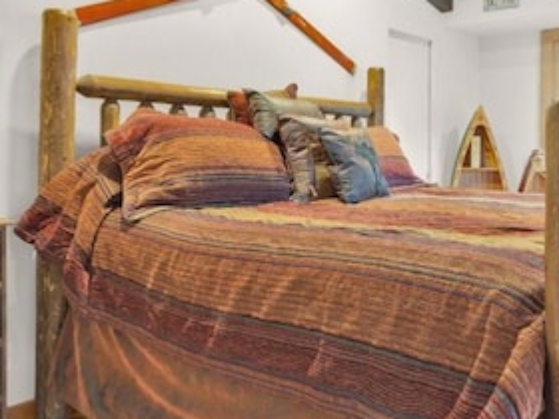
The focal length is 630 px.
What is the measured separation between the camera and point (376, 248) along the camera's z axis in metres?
1.48

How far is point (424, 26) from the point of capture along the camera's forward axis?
15.2 feet

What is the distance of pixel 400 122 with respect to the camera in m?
4.58

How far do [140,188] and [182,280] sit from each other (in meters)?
0.53

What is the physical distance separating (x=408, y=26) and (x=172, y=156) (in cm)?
275

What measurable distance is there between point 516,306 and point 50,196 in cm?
192

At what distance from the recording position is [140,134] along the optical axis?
2452 millimetres

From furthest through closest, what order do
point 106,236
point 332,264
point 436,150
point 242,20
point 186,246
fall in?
1. point 436,150
2. point 242,20
3. point 106,236
4. point 186,246
5. point 332,264

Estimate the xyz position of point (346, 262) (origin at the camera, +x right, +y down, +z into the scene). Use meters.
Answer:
(0.16, 0.12, 1.46)

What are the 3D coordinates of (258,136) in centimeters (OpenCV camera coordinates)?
(-8, -31, 273)

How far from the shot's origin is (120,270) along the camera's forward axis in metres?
2.19

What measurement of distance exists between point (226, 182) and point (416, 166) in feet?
8.62

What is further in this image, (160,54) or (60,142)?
(160,54)

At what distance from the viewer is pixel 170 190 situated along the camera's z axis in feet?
7.57

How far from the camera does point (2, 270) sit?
93.3 inches

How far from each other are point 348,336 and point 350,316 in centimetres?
4

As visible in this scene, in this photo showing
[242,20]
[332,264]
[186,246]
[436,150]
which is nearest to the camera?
[332,264]

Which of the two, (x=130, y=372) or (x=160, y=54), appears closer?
(x=130, y=372)

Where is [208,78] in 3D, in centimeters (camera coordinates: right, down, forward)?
(-35, -68, 333)

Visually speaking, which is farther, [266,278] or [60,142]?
[60,142]

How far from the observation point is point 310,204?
8.32ft

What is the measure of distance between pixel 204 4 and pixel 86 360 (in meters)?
1.79

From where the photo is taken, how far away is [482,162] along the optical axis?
5094 millimetres
